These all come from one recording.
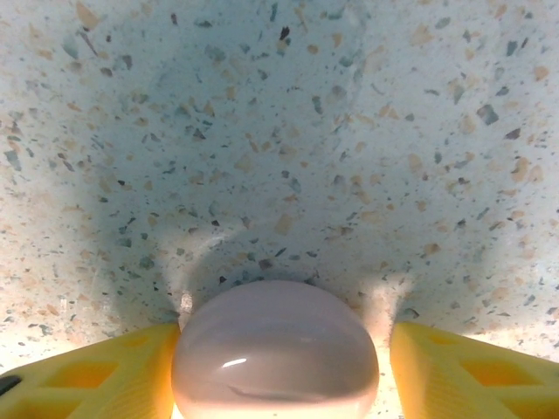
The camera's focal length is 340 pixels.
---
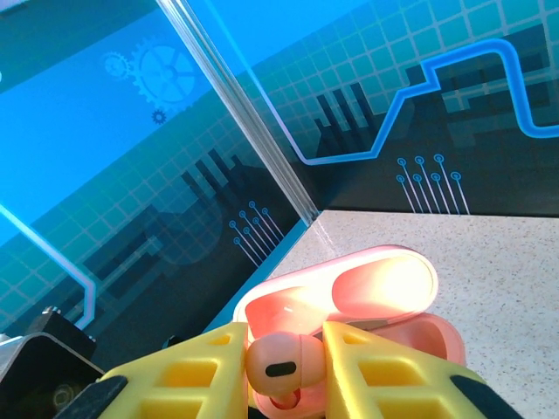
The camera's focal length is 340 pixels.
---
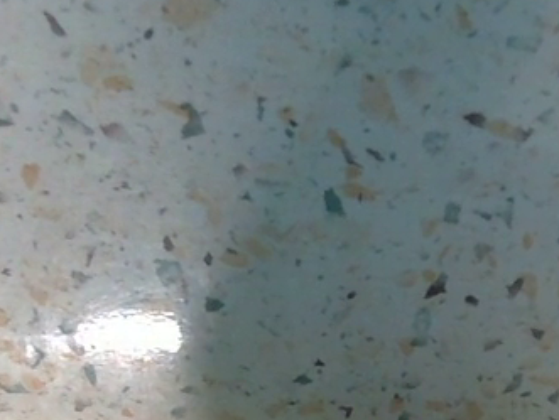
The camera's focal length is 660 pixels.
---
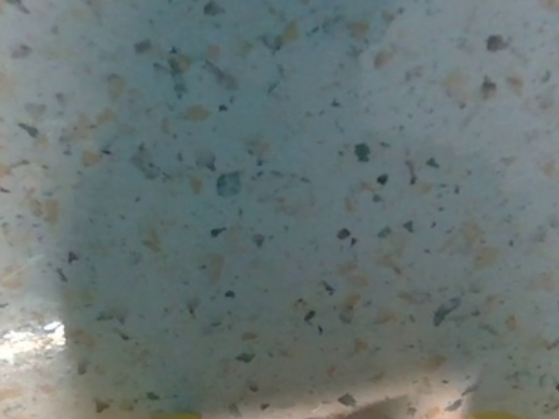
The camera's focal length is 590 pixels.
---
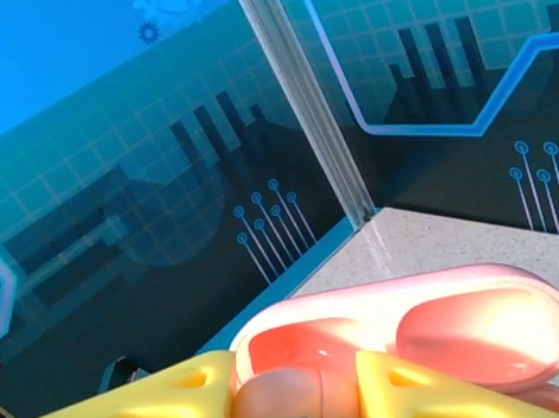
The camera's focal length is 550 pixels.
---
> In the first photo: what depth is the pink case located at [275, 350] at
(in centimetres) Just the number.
7
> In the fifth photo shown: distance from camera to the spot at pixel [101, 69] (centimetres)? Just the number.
71
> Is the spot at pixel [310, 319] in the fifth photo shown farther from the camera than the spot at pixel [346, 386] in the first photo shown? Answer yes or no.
yes
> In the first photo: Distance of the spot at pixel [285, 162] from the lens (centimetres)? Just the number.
7
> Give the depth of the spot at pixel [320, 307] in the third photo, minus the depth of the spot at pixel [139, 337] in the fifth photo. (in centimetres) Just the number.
-71
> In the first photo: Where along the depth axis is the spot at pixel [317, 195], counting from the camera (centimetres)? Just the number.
8
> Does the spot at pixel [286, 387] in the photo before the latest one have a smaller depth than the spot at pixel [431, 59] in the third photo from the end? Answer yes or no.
no
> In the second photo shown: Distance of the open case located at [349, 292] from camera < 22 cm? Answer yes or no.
yes
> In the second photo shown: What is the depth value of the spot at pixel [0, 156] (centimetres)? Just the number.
57
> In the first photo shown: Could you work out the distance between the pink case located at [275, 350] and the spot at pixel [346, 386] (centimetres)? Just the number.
2
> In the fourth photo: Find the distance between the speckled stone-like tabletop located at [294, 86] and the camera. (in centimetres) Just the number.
7
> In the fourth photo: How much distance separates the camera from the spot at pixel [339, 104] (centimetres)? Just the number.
7
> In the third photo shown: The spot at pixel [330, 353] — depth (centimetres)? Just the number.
8
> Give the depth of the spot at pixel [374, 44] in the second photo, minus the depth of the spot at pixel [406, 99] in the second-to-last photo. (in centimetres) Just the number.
46
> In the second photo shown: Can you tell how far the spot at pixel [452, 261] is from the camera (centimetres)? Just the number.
56
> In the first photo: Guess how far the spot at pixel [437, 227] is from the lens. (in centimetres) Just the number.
8
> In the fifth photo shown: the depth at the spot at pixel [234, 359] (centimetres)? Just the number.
9
